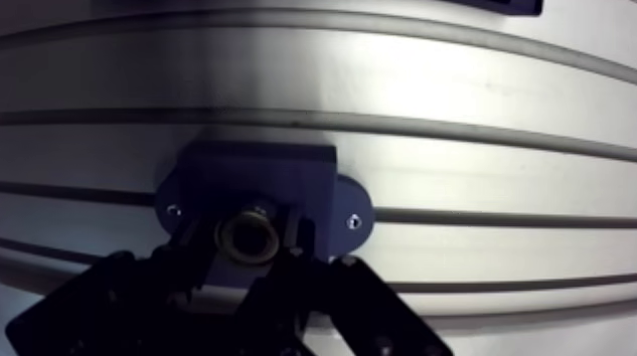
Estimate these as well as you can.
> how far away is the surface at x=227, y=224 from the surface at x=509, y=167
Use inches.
6.0
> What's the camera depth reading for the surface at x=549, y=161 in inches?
7.6
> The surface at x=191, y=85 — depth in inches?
7.2
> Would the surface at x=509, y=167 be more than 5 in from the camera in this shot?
Yes
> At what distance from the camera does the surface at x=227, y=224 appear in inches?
6.7
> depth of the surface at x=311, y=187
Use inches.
6.9
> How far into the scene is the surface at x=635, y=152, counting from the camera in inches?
7.5
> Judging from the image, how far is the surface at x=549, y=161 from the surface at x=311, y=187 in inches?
5.4
